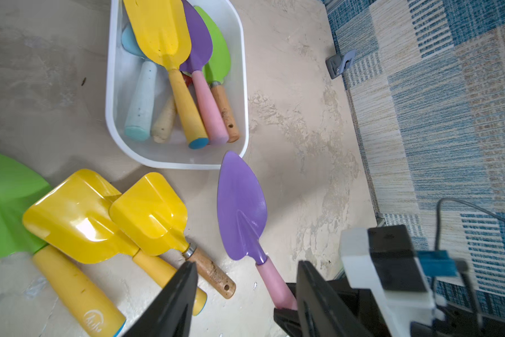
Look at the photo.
From the camera's view, which side of the gripper, left or right, is opposite the side the yellow shovel seen at <149, 212> is on? Answer: Right.
If something struck the yellow shovel seen at <149, 212> on its left as seen in the photo, would the yellow shovel seen at <149, 212> move toward the middle or the edge of the frame? Answer: The middle.
